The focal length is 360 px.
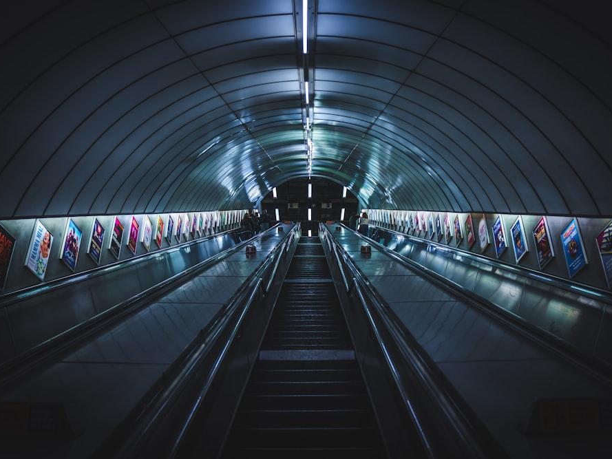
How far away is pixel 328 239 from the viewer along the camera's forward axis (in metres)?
16.2

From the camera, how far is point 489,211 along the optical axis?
45.5 ft

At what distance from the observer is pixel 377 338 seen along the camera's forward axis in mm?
4191

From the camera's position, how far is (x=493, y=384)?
294 cm

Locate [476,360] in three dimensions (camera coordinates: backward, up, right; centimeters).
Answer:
(-341, -126, 163)

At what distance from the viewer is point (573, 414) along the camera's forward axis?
2115mm

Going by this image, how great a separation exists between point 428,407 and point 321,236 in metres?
22.0

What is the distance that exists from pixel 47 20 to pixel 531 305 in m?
9.51

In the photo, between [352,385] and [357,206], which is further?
[357,206]

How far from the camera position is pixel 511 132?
9.13 meters

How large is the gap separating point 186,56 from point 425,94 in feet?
21.6

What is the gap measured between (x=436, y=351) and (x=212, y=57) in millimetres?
8147

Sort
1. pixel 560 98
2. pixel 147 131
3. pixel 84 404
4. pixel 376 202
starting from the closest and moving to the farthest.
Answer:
pixel 84 404, pixel 560 98, pixel 147 131, pixel 376 202

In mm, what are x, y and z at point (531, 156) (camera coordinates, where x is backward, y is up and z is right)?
(-9109, 1873, 5801)

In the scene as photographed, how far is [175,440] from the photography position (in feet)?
8.15

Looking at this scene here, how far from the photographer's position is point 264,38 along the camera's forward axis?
8.24 meters

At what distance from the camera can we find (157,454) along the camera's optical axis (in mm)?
2262

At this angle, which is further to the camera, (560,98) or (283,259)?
(283,259)

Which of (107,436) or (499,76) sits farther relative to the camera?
(499,76)

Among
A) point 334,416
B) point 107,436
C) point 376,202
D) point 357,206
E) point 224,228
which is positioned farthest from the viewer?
point 357,206

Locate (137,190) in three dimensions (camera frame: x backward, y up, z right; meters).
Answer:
(-14.08, 1.51, -6.50)

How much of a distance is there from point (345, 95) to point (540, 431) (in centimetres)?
1204

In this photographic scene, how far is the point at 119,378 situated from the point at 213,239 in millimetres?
18382
